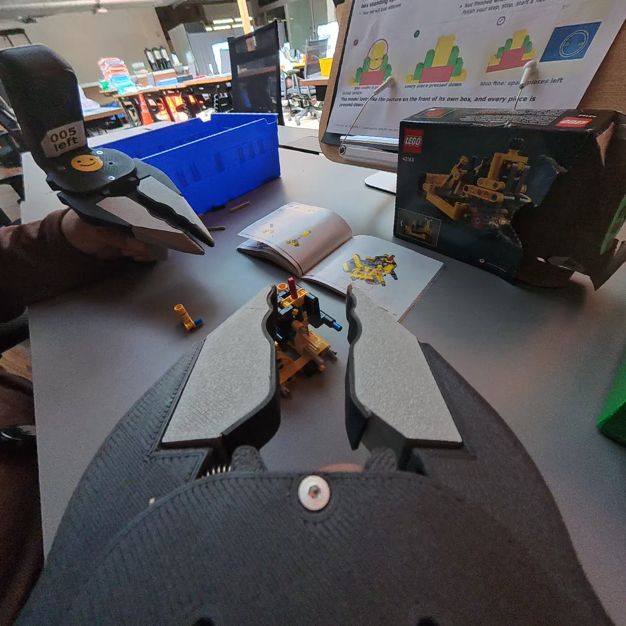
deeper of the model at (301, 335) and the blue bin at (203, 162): the blue bin
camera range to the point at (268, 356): 8.7 centimeters
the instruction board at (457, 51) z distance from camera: 27.7 centimeters
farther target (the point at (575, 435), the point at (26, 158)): the point at (26, 158)
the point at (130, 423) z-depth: 6.6 centimeters
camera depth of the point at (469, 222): 24.8 centimeters
